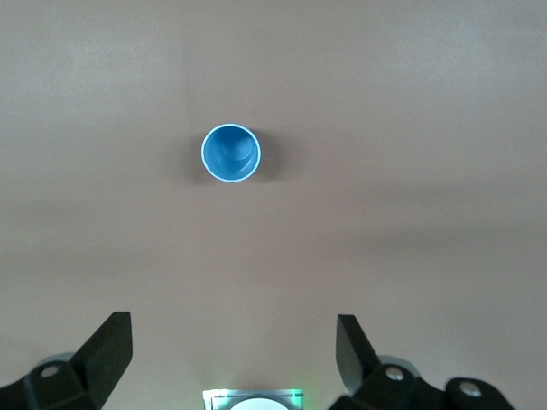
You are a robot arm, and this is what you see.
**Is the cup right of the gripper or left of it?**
Left, as far as I can tell.

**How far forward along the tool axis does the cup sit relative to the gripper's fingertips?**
The cup: 41.7 cm.

